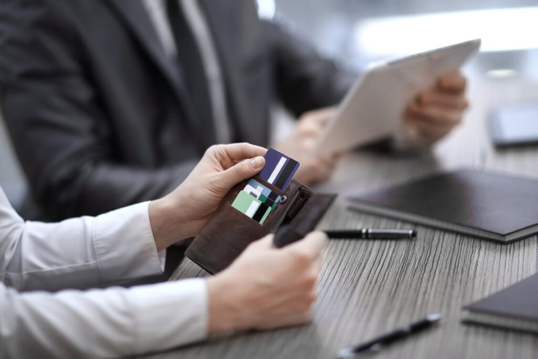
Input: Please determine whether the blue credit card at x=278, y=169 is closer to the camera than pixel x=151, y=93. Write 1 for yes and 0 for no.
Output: 1
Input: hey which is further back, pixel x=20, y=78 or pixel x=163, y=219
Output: pixel x=20, y=78
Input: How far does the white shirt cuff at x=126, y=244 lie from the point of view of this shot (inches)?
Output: 36.7
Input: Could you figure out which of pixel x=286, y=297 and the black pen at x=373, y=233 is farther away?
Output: black pen at x=373, y=233
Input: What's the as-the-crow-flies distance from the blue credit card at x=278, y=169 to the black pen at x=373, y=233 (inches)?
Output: 6.9
